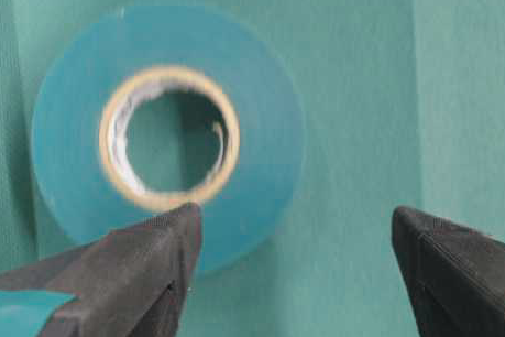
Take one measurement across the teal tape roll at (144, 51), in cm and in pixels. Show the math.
Actual size ≈ 6.8 cm
Edges: (38, 101), (300, 162)
Size in pixels = sqrt((300 - 38)^2 + (162 - 101)^2) = 269 px
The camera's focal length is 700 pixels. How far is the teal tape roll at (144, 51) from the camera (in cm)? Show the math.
Distance from the camera = focal length * actual size / size in pixels = 700 * 6.8 / 269 = 17.7 cm
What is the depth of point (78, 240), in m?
0.179
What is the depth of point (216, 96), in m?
0.176
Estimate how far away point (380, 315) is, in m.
0.200
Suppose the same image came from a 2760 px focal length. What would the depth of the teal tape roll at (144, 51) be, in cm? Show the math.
Distance from the camera = focal length * actual size / size in pixels = 2760 * 6.8 / 269 = 69.8 cm
